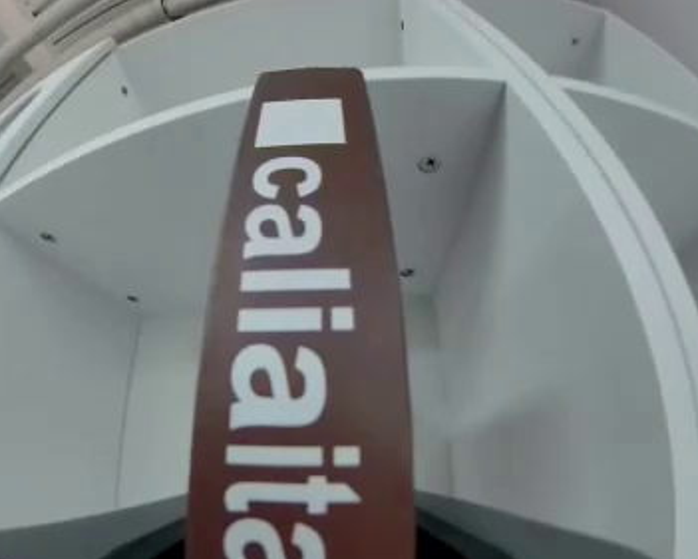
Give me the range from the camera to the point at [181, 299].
31.3 cm, roughly.
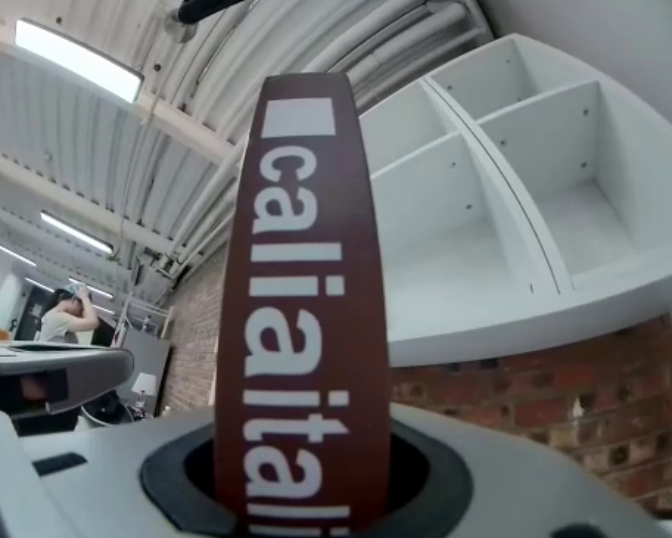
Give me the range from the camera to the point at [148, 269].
266.3 cm, roughly.
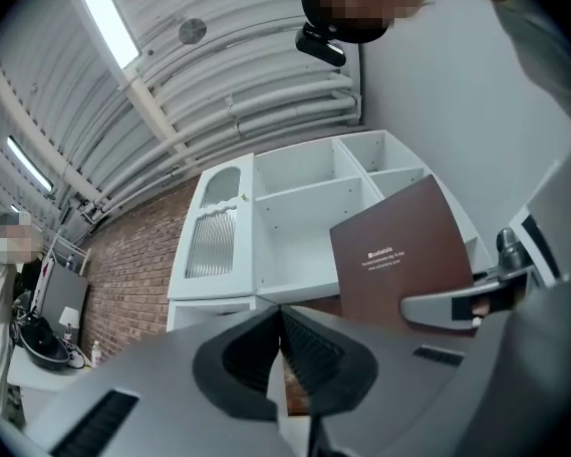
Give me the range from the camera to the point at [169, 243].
93.1 cm, roughly.
